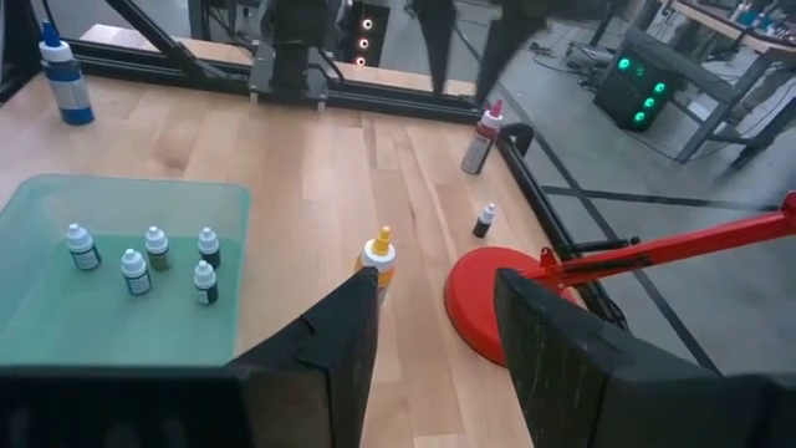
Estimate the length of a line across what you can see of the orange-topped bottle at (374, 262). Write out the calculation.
True size ~ 3.3 cm
Endpoints: (359, 256), (395, 270)
Size in the image = sqrt((395 - 359)**2 + (270 - 256)**2) = 39 px
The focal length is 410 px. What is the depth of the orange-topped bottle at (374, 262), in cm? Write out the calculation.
Distance = focal length * true size / size in the image = 410 * 3.3 / 39 = 34.7 cm
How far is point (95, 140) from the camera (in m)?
0.503
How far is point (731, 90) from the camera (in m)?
3.058
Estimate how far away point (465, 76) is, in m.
3.489
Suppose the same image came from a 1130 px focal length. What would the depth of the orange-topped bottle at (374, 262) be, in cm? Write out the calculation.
Distance = focal length * true size / size in the image = 1130 * 3.3 / 39 = 95.6 cm
